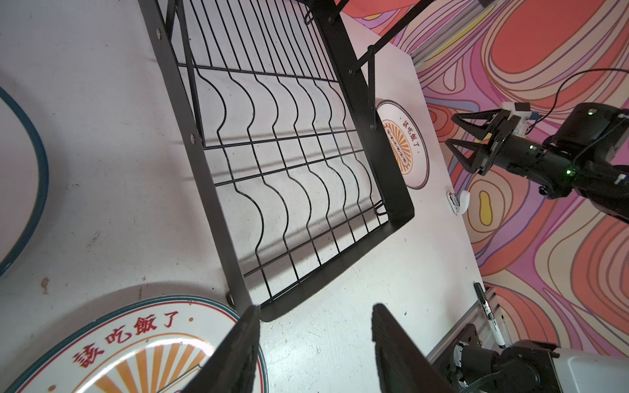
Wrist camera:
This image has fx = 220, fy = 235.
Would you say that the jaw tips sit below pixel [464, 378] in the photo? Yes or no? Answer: no
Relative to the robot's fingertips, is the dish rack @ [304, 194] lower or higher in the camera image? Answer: higher
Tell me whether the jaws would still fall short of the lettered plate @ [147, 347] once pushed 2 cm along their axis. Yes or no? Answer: yes
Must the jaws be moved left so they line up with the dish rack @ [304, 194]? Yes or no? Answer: yes
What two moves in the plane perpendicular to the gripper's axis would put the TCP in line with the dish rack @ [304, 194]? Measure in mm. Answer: 13 mm to the left, 46 mm down
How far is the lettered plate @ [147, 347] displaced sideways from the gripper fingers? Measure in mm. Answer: 133 mm to the left
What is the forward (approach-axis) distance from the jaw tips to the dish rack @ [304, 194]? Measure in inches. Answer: 8.0 in
